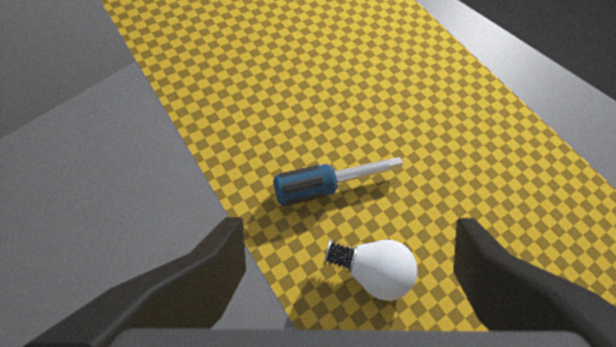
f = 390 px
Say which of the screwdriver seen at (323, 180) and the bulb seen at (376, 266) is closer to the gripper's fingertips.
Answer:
the bulb
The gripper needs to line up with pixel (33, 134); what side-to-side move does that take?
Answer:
left by 218 millimetres
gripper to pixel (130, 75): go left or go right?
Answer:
left
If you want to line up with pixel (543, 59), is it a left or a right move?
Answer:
right
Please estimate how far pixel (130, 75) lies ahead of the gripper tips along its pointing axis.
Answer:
~171 millimetres
